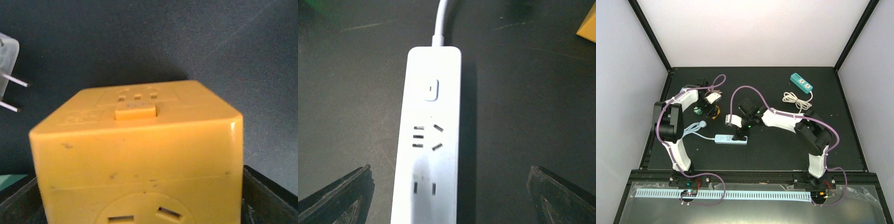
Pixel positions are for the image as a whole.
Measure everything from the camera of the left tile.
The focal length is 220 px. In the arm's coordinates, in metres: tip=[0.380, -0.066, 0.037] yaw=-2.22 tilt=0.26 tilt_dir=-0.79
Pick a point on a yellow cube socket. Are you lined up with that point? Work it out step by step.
Yellow cube socket: at (135, 148)
Where the gripper would land: (148, 175)
Error right in the image ~ -0.004 m
Error up in the image ~ 0.026 m
Image right, in the arm's axes = (cos(yaw), sin(yaw)) = (cos(-2.22), sin(-2.22)) = (-0.605, -0.797)
Image up, in the arm's axes = (-sin(yaw), cos(yaw)) = (0.797, -0.605)
Move = error right * image right + error up * image up = -0.004 * (-0.605, -0.797) + 0.026 * (0.797, -0.605) = (0.023, -0.013) m
Target = tip + move = (0.380, -0.066) + (0.023, -0.013) = (0.403, -0.079) m
Length of the move = sqrt(0.023**2 + (-0.013)**2) = 0.026 m
Lined up (within 0.02 m)? 0.026 >= 0.02, so no
